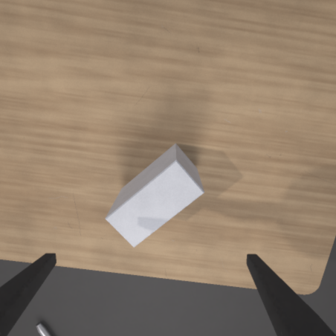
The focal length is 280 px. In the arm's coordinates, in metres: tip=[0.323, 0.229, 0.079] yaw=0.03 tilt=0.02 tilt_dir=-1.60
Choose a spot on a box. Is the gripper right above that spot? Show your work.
Box: at (155, 196)
Going straight down, the gripper lands at: (158, 210)
Gap right in the image ≈ -0.002 m
Gap up in the image ≈ 0.011 m
Image right, in the arm's axes = (cos(yaw), sin(yaw)) = (cos(0.03), sin(0.03)) = (1.000, 0.030)
Image up, in the arm's axes = (-sin(yaw), cos(yaw)) = (-0.030, 1.000)
Move = gap right * image right + gap up * image up = -0.002 * (1.000, 0.030) + 0.011 * (-0.030, 1.000) = (-0.002, 0.011) m
Target = tip + move = (0.323, 0.229) + (-0.002, 0.011) = (0.321, 0.240) m
Length of the move = sqrt((-0.002)^2 + 0.011^2) = 0.011 m
Lined up (within 0.02 m)? 0.011 < 0.02, so yes
